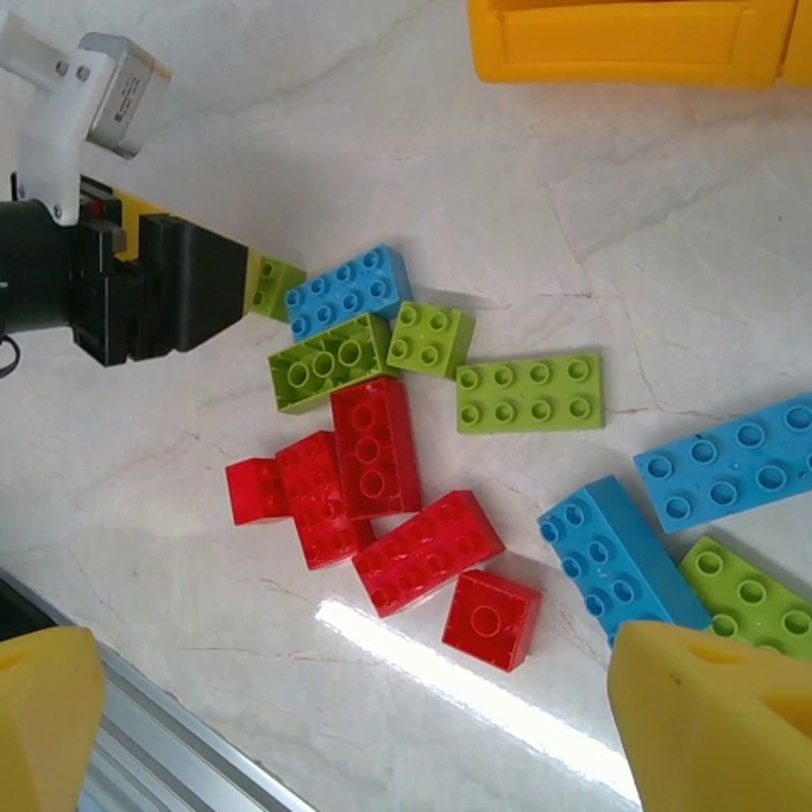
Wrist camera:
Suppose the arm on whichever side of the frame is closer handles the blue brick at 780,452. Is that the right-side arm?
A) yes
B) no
A
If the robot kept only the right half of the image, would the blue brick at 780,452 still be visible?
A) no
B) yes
B
